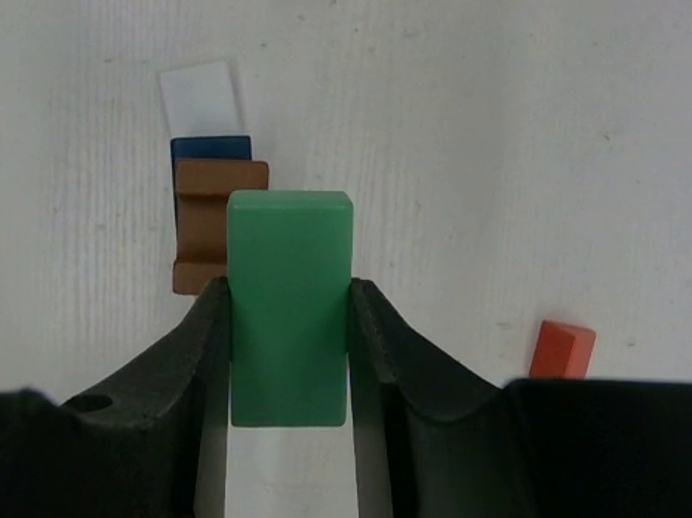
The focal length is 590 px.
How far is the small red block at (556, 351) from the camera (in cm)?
25.3
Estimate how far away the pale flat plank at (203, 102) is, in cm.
25.1
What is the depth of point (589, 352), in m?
0.264
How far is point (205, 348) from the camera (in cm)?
9.6
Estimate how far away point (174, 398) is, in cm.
7.3
